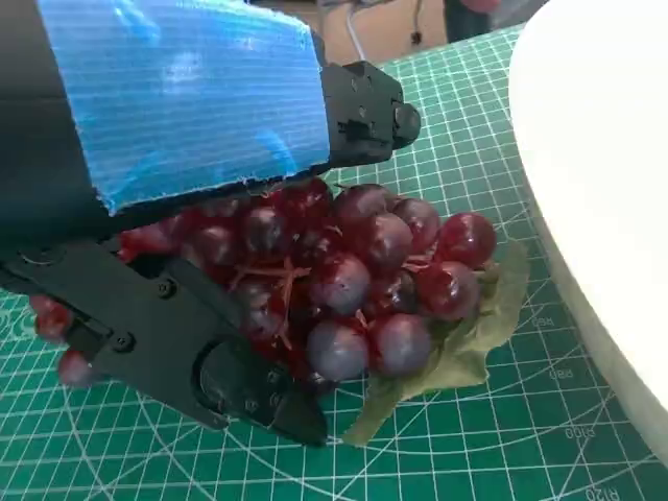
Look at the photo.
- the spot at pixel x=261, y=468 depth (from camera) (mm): 163
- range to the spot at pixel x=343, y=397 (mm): 172
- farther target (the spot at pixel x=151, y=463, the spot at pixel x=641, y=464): spot at pixel x=151, y=463
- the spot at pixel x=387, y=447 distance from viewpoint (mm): 156
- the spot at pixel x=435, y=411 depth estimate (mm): 160
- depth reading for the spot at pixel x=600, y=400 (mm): 147
